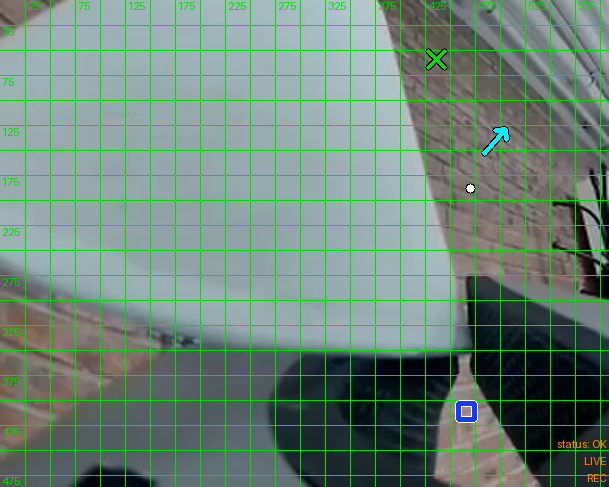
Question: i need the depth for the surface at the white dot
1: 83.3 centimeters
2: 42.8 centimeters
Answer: 1

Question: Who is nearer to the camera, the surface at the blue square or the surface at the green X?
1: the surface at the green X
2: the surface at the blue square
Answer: 2

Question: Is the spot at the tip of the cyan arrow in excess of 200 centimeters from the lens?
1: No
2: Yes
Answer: 1

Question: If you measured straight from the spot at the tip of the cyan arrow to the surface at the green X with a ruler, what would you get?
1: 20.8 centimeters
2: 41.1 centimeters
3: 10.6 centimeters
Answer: 2

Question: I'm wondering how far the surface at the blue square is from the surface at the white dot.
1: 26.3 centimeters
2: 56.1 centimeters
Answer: 2

